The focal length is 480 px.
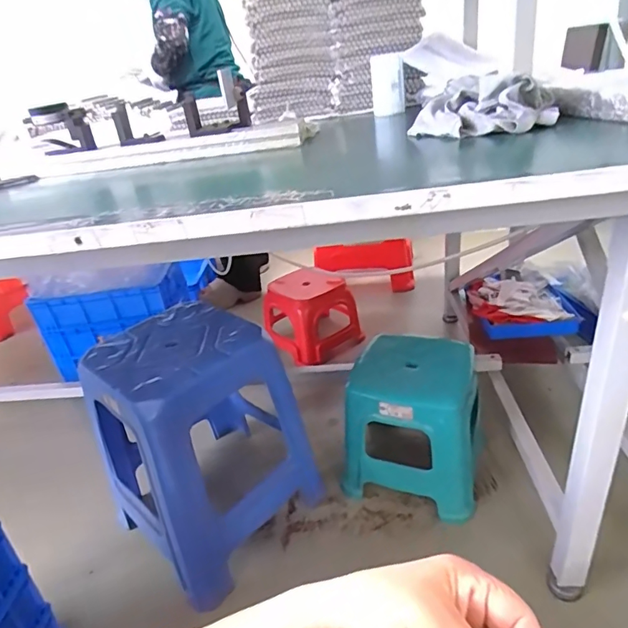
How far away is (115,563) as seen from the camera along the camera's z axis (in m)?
1.004

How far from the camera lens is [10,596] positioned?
2.362 ft

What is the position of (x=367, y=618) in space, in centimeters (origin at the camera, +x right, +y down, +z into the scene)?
(3.0, 17.2, 26.9)

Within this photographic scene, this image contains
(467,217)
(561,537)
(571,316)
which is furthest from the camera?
(571,316)

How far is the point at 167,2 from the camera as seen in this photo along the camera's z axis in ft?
3.966

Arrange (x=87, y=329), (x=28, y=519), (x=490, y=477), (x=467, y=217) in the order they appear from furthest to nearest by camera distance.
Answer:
(x=87, y=329), (x=28, y=519), (x=490, y=477), (x=467, y=217)

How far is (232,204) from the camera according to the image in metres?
0.426

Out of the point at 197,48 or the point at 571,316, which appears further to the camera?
the point at 197,48

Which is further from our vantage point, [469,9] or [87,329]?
[87,329]

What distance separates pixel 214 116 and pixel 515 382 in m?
1.014

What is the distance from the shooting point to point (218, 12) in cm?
130.7

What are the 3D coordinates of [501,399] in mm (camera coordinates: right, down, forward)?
(435, 199, 1107)

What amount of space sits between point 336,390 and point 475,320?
17.78 inches

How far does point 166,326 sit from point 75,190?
0.296 metres

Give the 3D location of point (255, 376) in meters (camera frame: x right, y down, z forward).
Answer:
(-0.106, 0.113, 0.862)

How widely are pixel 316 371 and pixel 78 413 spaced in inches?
26.12

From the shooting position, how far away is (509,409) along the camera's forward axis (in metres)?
1.094

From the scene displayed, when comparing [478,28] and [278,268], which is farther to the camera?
[278,268]

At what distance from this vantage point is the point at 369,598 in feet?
0.910

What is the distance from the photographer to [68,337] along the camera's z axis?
1.492 meters

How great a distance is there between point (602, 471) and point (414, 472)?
366 millimetres

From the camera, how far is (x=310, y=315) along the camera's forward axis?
1463 mm

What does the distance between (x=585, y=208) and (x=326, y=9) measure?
0.643 meters
